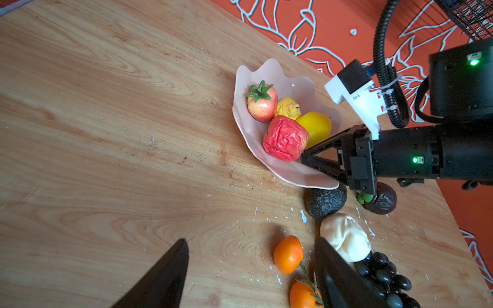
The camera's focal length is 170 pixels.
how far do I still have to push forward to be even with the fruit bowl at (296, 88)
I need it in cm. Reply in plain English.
Looking down the gripper's axis, the fingertips are behind the fruit bowl at (296, 88) by 33.3 centimetres.
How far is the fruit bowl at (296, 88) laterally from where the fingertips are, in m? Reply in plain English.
I need to move sideways to line up with the fruit bowl at (296, 88), and the move is 0.105 metres to the right.
